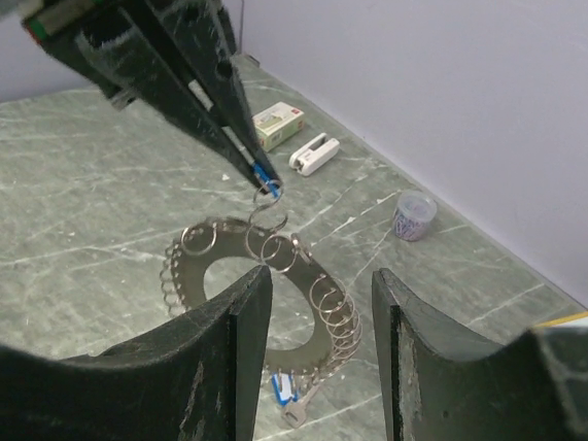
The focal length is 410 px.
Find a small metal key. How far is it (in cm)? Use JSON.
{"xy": [294, 412], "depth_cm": 42.0}
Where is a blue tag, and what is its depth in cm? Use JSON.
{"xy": [284, 393], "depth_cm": 42.9}
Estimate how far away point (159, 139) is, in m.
0.66
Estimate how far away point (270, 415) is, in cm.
41.4
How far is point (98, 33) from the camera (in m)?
0.14
